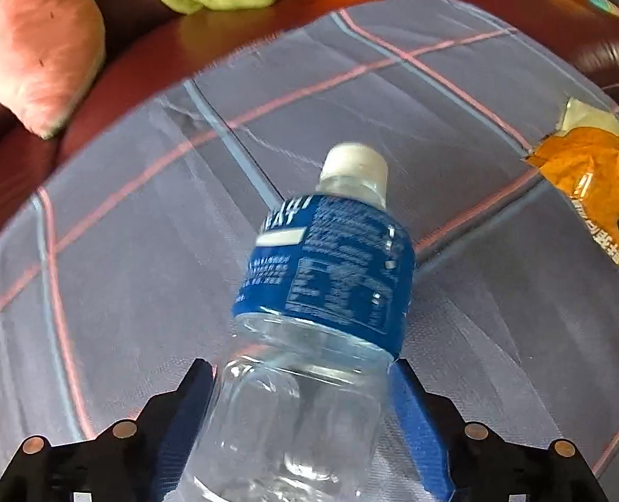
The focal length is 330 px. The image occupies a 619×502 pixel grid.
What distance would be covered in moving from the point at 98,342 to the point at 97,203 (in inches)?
4.32

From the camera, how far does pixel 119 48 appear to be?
1.615ft

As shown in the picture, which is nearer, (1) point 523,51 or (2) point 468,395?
(2) point 468,395

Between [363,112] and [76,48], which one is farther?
[76,48]

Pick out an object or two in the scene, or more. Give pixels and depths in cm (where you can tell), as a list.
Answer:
- checked blue-grey cloth (496, 122): 20.1 cm
- clear water bottle (308, 364)
- pink plush (38, 42)

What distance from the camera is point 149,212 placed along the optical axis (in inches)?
7.86

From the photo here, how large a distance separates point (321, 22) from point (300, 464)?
1.169 ft

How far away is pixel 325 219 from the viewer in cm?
10.7

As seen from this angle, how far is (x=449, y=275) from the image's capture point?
6.12 inches

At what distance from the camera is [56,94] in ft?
1.29

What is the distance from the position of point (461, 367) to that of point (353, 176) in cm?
9.9

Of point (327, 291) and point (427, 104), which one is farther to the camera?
point (427, 104)

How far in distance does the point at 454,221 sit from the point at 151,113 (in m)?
0.25

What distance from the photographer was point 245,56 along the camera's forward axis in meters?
0.27

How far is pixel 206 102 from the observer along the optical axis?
243mm

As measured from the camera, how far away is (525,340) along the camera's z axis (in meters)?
0.14

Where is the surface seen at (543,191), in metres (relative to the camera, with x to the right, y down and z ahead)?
(0.150, -0.042, 0.171)

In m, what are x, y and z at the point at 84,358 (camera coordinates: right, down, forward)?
(-0.138, 0.062, 0.160)
